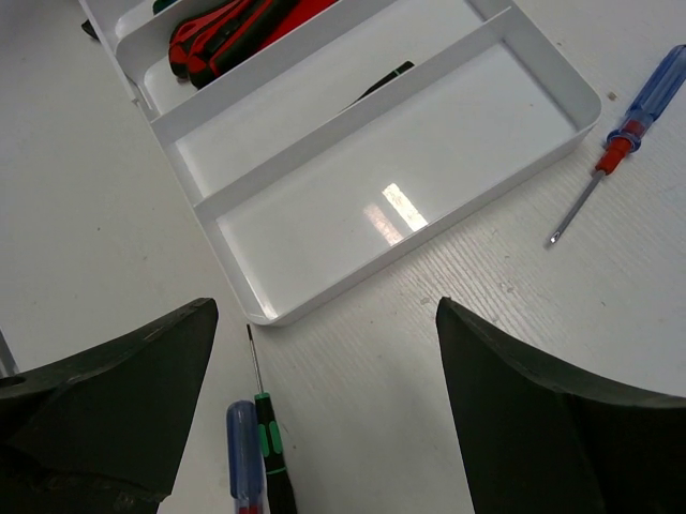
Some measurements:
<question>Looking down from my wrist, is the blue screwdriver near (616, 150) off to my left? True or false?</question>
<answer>False</answer>
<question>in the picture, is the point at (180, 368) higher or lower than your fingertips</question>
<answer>In the picture, the point at (180, 368) appears lower than the fingertips.</answer>
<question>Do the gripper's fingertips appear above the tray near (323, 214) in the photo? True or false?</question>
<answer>False.</answer>
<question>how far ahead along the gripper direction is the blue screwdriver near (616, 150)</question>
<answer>14.9 cm from the fingertips.</answer>
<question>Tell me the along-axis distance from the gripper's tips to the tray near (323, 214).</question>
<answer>Looks like 14.2 cm.</answer>
